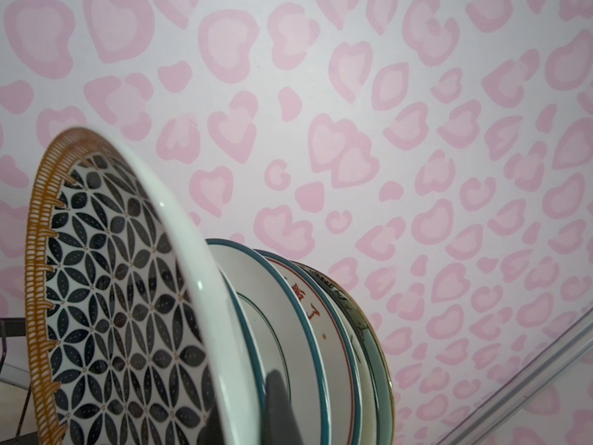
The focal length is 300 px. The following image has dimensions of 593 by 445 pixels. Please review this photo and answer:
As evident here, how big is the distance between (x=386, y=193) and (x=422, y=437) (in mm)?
549

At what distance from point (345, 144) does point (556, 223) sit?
0.41 m

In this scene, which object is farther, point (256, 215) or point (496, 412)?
point (496, 412)

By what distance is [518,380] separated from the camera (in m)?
0.69

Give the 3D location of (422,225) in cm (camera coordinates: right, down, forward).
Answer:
(19.1, 0.4, 50.5)

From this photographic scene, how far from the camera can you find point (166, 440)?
74 millimetres

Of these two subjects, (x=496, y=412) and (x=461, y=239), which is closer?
(x=461, y=239)

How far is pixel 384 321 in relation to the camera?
554 mm

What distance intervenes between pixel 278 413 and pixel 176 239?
0.149 feet

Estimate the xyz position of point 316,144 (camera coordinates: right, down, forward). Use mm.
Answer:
(23, -98, 409)

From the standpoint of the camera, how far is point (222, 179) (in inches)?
15.12

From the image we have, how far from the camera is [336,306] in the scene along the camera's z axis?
0.24m

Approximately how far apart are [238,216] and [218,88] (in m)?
0.16

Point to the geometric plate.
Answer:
(124, 322)

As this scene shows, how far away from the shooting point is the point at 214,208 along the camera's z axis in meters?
0.39

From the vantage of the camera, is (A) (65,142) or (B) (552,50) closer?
(A) (65,142)

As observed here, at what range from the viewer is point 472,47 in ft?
1.41

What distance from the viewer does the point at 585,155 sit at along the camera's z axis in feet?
1.78
